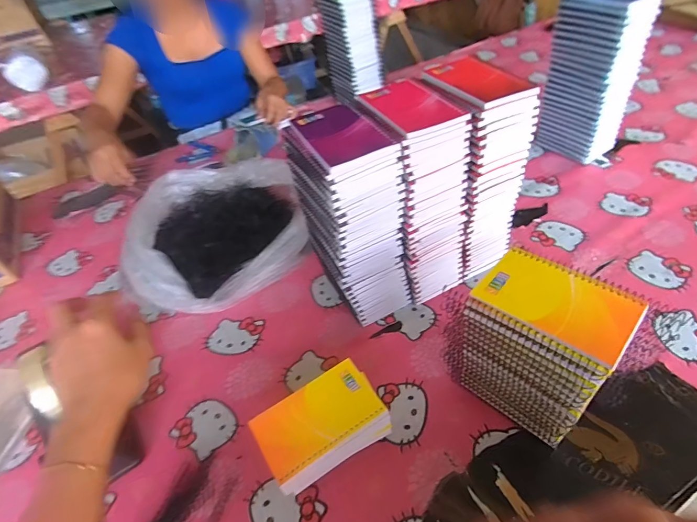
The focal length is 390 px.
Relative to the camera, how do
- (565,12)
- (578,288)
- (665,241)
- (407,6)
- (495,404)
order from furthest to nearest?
1. (407,6)
2. (565,12)
3. (665,241)
4. (495,404)
5. (578,288)

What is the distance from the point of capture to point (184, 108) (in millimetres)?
1353

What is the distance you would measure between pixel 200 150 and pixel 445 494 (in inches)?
40.57

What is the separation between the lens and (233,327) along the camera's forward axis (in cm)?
64.5

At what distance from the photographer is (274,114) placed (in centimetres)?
111.8

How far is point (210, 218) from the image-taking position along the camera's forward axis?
721mm

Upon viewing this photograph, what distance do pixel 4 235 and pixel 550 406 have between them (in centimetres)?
109.5

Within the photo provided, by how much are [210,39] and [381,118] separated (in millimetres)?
1000

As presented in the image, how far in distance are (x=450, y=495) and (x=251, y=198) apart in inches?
22.46

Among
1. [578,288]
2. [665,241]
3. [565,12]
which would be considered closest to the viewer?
[578,288]

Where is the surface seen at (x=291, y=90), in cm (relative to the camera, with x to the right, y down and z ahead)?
(-31.6, -97.7, 238.4)

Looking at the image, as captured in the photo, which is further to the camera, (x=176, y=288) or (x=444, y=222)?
(x=176, y=288)

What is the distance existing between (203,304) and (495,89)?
533 mm

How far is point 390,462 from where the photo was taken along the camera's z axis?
1.481ft

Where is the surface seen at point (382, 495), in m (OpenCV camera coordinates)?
(0.039, 0.268, 0.428)

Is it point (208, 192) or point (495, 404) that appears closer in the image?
point (495, 404)

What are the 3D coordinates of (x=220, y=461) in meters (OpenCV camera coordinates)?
(-0.158, 0.252, 0.488)

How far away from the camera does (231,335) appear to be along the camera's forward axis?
24.91 inches

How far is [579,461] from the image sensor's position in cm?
41.6

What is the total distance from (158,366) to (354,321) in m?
0.305

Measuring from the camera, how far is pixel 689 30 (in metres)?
1.260

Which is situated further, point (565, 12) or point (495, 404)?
point (565, 12)

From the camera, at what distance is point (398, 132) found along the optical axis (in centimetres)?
42.5
